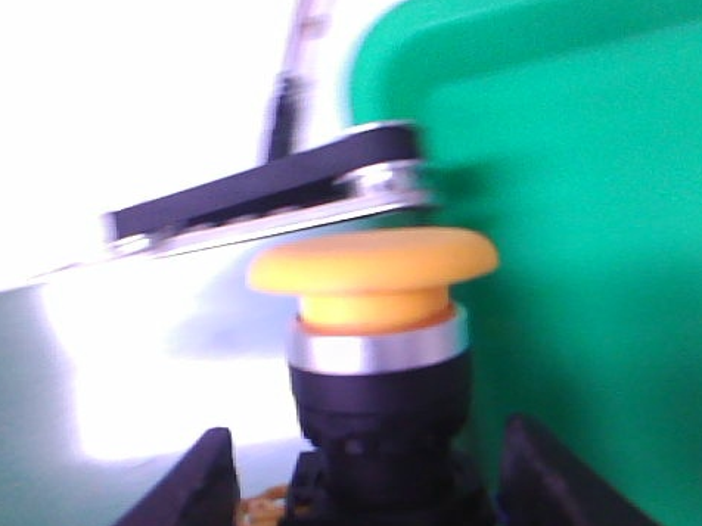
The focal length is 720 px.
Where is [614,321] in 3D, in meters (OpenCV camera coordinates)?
(0.092, 0.021, 0.252)

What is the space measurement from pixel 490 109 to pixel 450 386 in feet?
0.630

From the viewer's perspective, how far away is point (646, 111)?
0.261 m

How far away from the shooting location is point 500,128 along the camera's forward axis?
27.2 centimetres

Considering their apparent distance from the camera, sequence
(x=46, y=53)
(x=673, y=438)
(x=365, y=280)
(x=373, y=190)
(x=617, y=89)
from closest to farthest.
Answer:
(x=365, y=280) → (x=373, y=190) → (x=673, y=438) → (x=617, y=89) → (x=46, y=53)

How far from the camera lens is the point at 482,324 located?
10.32 inches

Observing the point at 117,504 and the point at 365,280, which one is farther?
the point at 117,504

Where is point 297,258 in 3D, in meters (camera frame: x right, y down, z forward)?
(-0.008, -0.001, 0.101)

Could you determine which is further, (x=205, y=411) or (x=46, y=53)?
(x=46, y=53)

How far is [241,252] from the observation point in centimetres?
21.4

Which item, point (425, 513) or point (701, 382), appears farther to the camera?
point (701, 382)

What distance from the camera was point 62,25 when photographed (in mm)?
323

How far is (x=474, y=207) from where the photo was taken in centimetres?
26.9

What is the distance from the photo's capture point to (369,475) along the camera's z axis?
0.099 m

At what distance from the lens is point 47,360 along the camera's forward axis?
8.84 inches

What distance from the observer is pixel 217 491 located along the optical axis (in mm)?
99

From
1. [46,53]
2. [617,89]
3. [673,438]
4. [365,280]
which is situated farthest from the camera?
[46,53]

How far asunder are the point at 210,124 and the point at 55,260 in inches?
3.41

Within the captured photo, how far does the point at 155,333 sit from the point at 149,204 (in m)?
0.052

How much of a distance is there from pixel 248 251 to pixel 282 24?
0.128 meters

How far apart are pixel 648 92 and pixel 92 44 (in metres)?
0.227

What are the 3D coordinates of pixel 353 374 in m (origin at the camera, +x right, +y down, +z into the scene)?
(0.000, 0.015, 0.098)

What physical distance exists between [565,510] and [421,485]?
0.077ft
